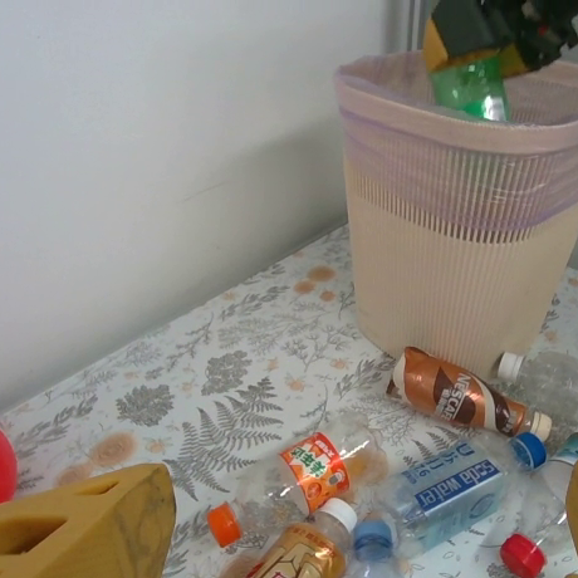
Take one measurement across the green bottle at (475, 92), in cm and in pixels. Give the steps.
Real size ≈ 5.9 cm
Endpoints: (436, 100), (504, 87)
Size in pixels = √((504 - 436)² + (100 - 87)²) = 69 px
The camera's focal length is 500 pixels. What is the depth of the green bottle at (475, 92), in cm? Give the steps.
Distance = focal length × real size / size in pixels = 500 × 5.9 / 69 = 42.8 cm
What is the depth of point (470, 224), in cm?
42.1
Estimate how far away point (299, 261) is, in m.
0.755
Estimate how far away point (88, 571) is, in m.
0.068
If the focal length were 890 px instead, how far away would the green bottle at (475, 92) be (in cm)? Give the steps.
Distance = focal length × real size / size in pixels = 890 × 5.9 / 69 = 76.1 cm
